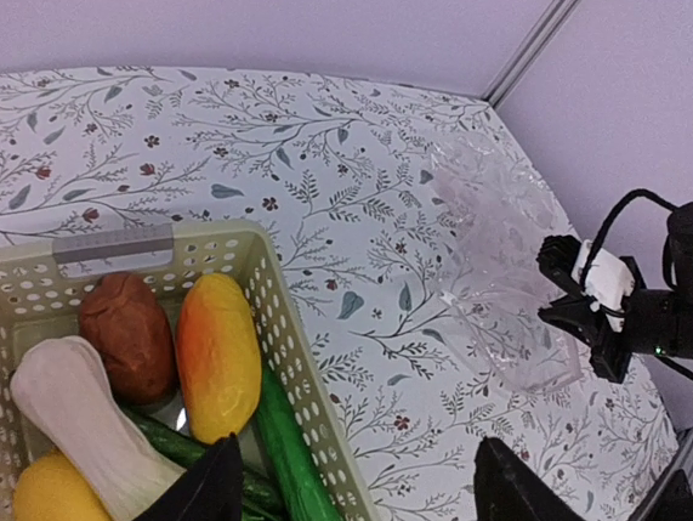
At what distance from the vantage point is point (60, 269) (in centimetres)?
22.1

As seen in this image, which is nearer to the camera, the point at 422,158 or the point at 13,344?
the point at 13,344

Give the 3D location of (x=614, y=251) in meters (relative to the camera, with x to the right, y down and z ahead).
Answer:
(0.452, -0.012, 0.598)

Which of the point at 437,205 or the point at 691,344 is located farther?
the point at 437,205

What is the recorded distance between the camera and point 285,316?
0.26m

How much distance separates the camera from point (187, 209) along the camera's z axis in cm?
35.7

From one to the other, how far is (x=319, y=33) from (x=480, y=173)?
30.3cm

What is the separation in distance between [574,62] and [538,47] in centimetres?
7.9

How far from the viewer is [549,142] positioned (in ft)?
2.23

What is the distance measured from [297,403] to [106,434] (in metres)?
0.12

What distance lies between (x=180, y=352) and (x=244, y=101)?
13.04 inches

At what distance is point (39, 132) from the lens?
13.00 inches

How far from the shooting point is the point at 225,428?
230 mm

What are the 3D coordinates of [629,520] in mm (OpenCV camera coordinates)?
(335, 315, 348)

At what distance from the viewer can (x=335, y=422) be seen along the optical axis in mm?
225

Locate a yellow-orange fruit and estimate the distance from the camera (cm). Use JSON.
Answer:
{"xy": [215, 351], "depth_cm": 24.2}

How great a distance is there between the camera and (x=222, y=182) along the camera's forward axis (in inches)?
15.26

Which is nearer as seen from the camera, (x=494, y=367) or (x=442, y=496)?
(x=442, y=496)
